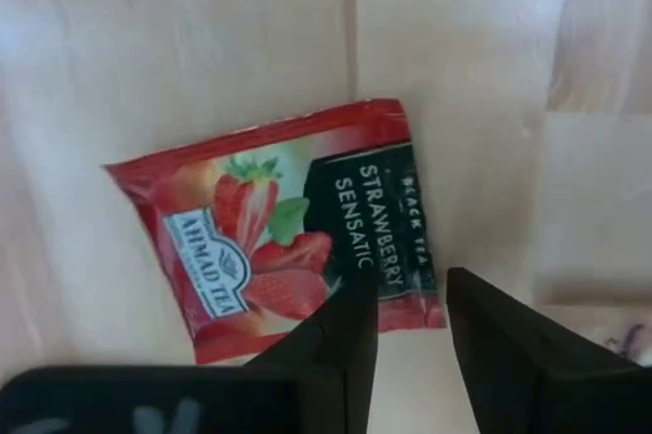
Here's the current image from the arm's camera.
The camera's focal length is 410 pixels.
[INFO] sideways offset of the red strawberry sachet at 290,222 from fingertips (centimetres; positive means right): -3
